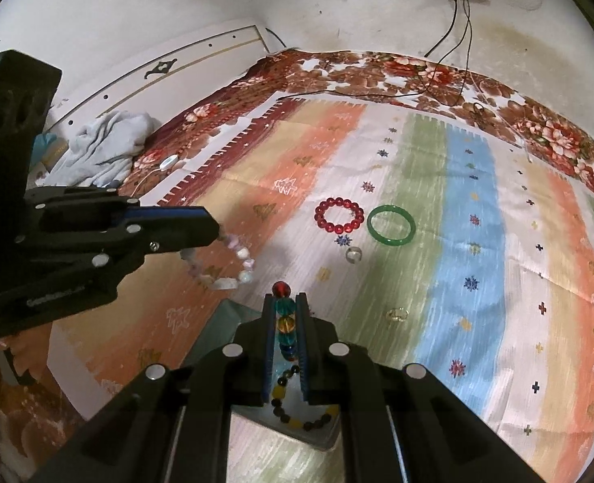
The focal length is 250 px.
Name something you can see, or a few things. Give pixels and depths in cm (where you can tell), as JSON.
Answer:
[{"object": "grey tray", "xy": [228, 311], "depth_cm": 22.4}, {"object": "dark-and-yellow bead bracelet", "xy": [299, 412]}, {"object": "pale bead bracelet", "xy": [222, 264]}, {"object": "crumpled grey garment", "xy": [100, 142], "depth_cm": 46.0}, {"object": "white corded switch", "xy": [169, 161], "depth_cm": 51.0}, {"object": "multicoloured bead bracelet", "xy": [286, 319]}]

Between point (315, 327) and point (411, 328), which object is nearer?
point (315, 327)

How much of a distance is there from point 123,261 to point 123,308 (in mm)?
284

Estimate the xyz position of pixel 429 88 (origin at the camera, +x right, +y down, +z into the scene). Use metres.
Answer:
(0.453, -0.514, 0.635)

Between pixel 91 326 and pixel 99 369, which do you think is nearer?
pixel 99 369

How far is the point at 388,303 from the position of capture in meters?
0.27

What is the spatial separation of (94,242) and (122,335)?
273 mm

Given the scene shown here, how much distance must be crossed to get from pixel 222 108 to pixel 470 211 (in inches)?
28.57

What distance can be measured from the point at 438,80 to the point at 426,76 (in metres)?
0.05

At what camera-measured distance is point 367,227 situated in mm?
343

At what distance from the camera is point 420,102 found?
589 millimetres

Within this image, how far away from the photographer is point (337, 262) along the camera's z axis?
31.3cm

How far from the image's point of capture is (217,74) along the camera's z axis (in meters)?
0.82

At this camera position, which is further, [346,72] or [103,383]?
[346,72]

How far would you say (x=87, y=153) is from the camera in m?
0.43

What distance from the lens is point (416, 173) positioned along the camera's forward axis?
406 mm

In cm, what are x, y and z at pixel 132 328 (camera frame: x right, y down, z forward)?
(-22.1, 11.8, 26.7)

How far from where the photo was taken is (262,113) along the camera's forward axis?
630 millimetres
